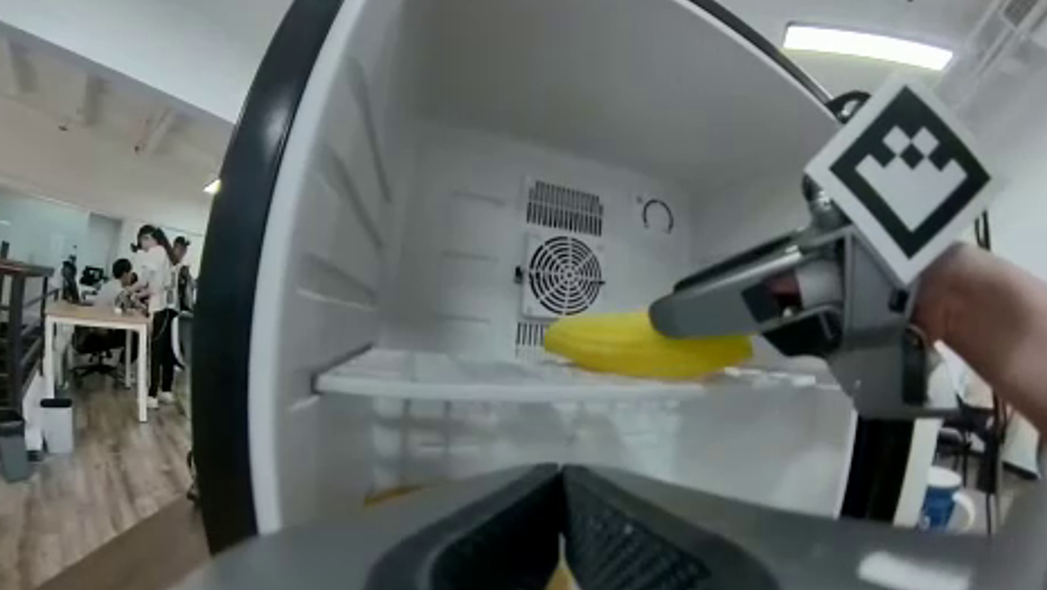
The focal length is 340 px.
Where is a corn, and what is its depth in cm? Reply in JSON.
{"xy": [640, 347], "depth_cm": 22.2}
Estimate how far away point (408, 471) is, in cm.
28.8
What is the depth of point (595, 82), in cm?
25.2
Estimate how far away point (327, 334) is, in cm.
13.5
